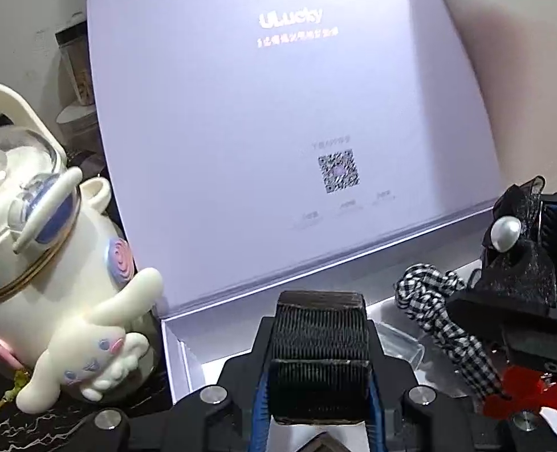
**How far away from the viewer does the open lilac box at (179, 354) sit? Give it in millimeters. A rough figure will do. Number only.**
168

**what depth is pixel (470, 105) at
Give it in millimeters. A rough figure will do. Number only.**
186

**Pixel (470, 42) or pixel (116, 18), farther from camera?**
pixel (470, 42)

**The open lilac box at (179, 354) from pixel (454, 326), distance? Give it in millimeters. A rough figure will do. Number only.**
145

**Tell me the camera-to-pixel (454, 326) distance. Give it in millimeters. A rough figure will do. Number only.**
162

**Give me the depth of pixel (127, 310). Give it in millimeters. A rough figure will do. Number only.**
143

